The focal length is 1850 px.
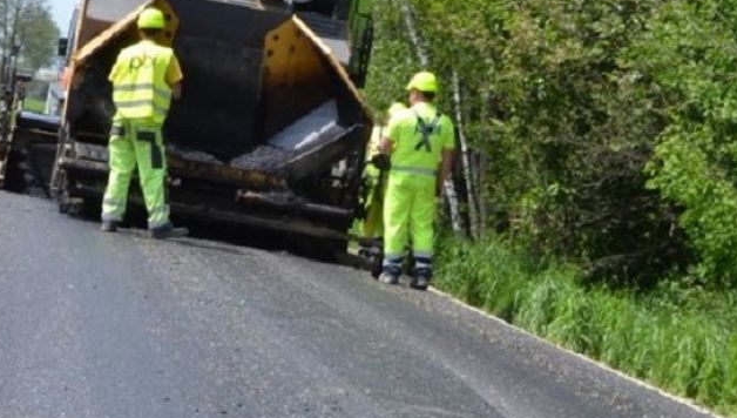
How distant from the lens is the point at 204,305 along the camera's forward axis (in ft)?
32.6

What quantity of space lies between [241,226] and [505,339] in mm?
4103

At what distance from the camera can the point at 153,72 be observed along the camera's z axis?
1350cm

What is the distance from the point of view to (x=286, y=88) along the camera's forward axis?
14.8m

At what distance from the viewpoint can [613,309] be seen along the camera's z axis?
12.3 meters

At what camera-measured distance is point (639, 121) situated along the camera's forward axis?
1754cm

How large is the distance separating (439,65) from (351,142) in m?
4.75

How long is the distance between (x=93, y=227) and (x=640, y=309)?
160 inches

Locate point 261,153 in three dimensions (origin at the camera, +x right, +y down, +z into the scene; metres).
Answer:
(-0.84, -0.44, 14.58)

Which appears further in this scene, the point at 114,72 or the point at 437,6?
the point at 437,6

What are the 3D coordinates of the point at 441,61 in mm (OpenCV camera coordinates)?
(746, -1499, 18770)

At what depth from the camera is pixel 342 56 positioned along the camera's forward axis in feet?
48.6

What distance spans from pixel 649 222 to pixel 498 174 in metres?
1.68

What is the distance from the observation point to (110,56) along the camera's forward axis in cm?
1435

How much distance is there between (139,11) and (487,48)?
187 inches

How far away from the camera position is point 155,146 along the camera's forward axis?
1355 cm

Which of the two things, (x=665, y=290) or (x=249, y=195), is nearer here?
(x=249, y=195)

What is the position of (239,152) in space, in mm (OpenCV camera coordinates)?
(-1017, -452, 14715)

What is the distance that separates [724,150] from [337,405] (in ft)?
29.5

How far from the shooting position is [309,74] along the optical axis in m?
14.7
